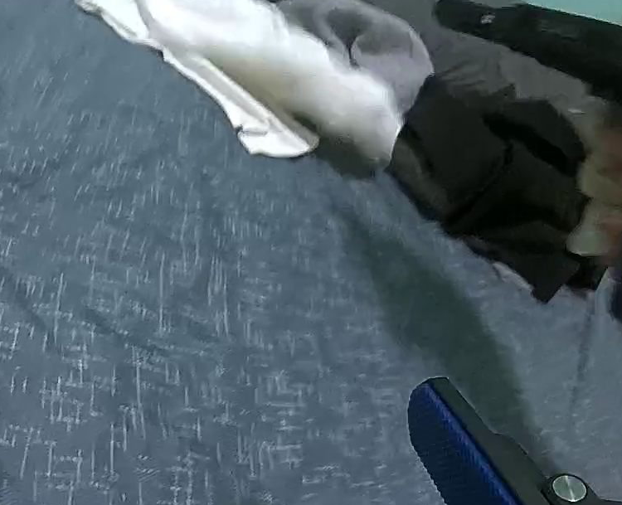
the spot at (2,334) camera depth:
184 mm
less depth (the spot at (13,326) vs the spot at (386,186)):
The spot at (13,326)
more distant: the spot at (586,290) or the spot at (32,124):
The spot at (586,290)
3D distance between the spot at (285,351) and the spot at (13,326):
145 mm
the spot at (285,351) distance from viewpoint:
280 mm
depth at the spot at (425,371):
341 mm
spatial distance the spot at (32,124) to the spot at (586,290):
704 mm
